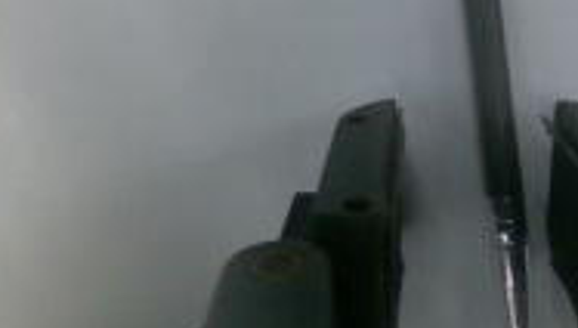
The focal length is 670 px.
> the camera and the spot at (x=23, y=69) less than 200 millimetres apart? Reply YES or NO.
YES
> depth of the spot at (x=357, y=47)
Measure in millimetres. Leave out the unit.
108
> I'd like the distance from the camera to the spot at (x=403, y=1). Measure in millimetres. Leave out the unit.
106
> I need to know: is the spot at (x=174, y=94) nearer the camera than the spot at (x=353, y=140) is? Reply YES or NO.
NO
